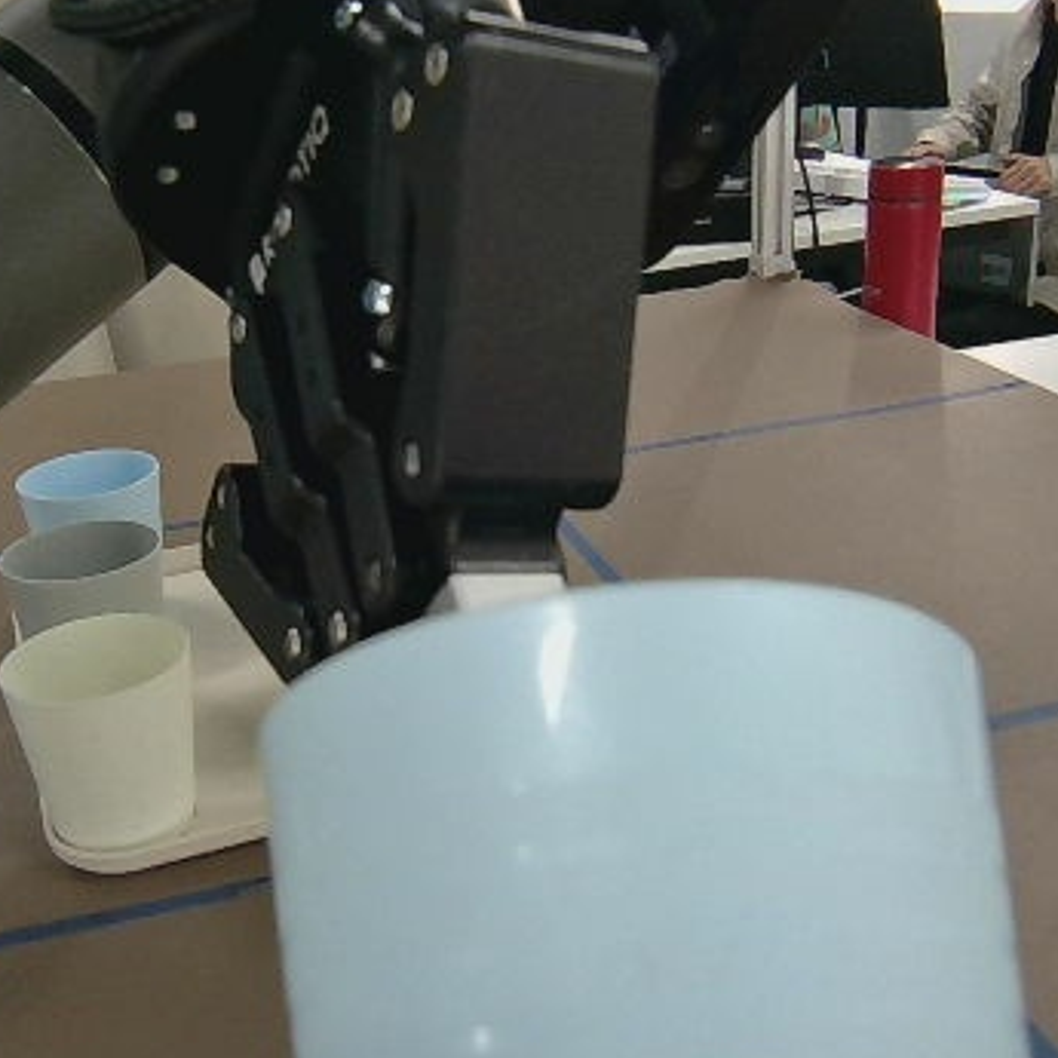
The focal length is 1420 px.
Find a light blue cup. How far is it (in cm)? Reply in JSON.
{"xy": [645, 903], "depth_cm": 13.5}
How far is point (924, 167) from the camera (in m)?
1.215
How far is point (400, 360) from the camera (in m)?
0.193
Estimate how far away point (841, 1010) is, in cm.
13.5
